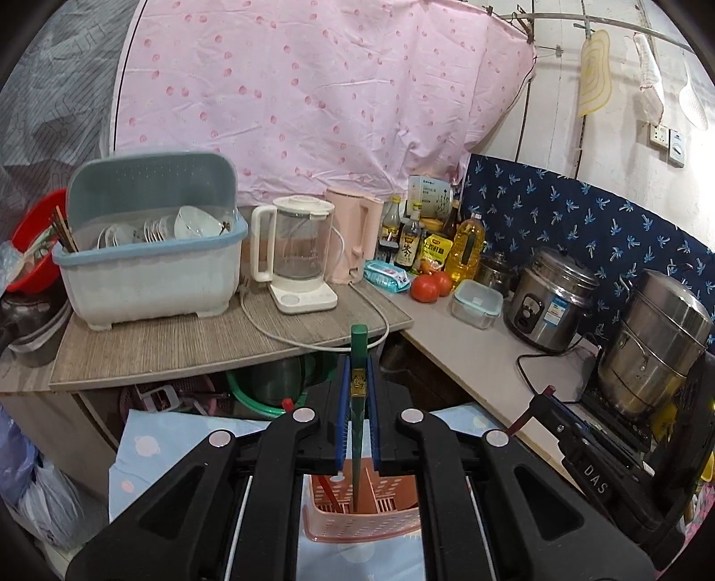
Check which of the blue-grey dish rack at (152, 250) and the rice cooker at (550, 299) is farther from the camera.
The rice cooker.
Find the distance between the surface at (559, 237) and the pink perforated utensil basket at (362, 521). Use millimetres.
1010 mm.
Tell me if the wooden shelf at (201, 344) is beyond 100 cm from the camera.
No.
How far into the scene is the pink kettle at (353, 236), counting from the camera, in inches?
26.5 in.
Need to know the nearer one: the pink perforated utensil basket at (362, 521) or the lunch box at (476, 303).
The pink perforated utensil basket.
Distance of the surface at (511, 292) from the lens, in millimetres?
904 mm.
